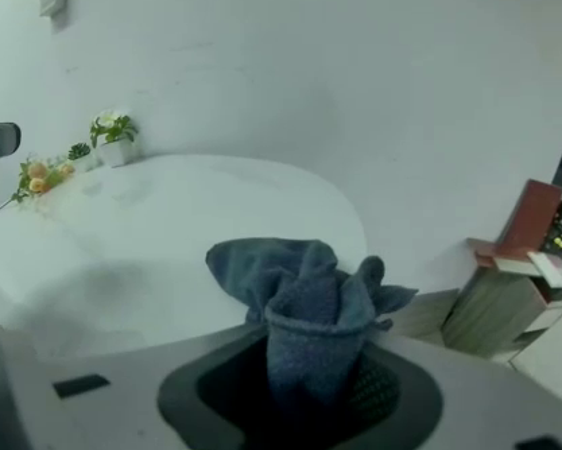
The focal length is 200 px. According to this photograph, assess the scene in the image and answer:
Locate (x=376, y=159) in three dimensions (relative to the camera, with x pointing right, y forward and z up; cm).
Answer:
(26.1, 50.6, 18.1)

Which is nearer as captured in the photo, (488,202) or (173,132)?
(173,132)

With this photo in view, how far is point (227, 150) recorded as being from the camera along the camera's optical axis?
0.512 metres

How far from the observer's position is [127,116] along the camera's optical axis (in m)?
0.449

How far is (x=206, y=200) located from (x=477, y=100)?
0.752 meters

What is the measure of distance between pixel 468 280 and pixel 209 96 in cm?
135.9

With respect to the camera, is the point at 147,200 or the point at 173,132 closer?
the point at 147,200

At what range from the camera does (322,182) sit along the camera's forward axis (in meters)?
0.312

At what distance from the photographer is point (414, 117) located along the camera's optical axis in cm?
43.3

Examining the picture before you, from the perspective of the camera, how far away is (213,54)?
0.388 metres

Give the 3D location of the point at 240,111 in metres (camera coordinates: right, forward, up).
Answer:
(-0.104, 0.460, 0.277)

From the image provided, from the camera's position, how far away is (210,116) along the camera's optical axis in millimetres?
468

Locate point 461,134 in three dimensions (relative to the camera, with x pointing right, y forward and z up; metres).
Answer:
(0.531, 0.436, 0.274)

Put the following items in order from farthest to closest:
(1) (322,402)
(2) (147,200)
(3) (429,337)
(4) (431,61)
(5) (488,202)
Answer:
1. (3) (429,337)
2. (5) (488,202)
3. (4) (431,61)
4. (2) (147,200)
5. (1) (322,402)

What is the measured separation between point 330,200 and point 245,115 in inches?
13.57

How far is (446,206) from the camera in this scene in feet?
1.869

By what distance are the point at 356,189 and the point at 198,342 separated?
1.841 ft

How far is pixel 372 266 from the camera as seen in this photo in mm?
111

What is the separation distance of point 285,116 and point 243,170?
0.654 ft

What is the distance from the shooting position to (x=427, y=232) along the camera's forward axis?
63.0cm

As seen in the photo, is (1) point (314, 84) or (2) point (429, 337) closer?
(1) point (314, 84)

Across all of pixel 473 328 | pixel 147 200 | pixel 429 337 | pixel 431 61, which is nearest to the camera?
pixel 147 200

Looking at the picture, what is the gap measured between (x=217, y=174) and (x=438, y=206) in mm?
686
